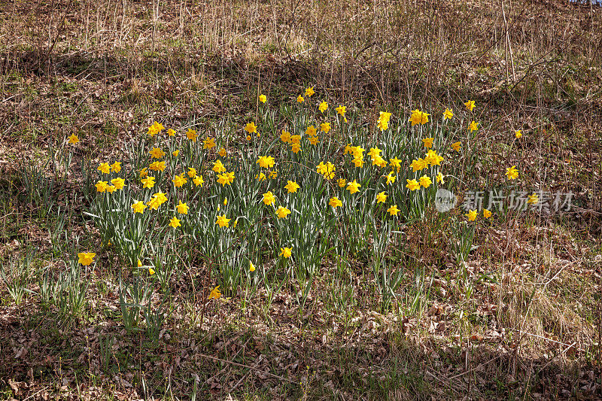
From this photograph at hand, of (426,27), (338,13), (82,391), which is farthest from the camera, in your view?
(338,13)

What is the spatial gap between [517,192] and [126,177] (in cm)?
349

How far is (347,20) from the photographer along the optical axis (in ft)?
27.5

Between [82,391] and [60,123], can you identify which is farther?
[60,123]

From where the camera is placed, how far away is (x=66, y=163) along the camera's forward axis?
14.4 ft

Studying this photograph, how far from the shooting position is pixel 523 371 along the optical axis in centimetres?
289

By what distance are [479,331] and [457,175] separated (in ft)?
6.43

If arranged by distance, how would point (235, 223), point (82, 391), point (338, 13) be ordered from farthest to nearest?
point (338, 13), point (235, 223), point (82, 391)

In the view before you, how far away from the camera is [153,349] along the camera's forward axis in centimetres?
293

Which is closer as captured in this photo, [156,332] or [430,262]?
[156,332]

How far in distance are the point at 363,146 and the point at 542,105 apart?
2744 millimetres

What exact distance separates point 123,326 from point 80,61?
15.4 ft

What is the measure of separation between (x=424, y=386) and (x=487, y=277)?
124 centimetres

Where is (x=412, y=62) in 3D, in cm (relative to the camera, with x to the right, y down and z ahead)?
(158, -194, 700)

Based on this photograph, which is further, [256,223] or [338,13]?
[338,13]

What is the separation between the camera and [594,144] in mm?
5465

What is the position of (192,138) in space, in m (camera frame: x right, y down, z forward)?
(-0.92, -0.53, 4.19)

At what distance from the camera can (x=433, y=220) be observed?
3.91 metres

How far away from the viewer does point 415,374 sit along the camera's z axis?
2807 mm

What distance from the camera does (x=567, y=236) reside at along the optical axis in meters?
4.22

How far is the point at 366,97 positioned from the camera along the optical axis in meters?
6.30

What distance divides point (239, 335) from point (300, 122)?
96.0 inches

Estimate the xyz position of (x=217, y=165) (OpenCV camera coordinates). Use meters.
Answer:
(-0.62, -0.26, 3.65)
